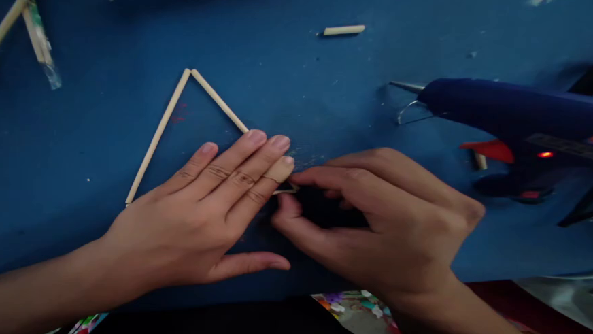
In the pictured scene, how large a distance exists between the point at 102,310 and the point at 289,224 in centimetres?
14.9

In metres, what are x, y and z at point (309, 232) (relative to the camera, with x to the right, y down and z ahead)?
(0.009, 0.059, 0.157)

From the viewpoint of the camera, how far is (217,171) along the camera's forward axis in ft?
0.484

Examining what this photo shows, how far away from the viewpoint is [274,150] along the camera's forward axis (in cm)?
16.8

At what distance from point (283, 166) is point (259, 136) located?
0.034 metres

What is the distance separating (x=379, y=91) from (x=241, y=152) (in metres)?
0.117

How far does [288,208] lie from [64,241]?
0.185 metres

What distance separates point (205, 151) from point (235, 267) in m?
0.115

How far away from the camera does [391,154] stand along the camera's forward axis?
0.157 metres

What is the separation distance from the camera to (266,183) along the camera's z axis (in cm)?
16.3

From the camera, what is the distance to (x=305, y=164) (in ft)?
0.627

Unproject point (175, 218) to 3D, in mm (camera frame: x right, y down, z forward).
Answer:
(-71, 41, 117)

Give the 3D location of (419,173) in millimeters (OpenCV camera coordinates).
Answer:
(61, 7, 154)

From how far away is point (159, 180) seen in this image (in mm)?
148

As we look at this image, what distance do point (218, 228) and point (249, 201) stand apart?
36 millimetres

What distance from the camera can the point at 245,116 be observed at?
0.170 m

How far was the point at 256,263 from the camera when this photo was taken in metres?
0.149

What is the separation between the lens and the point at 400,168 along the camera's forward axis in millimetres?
153
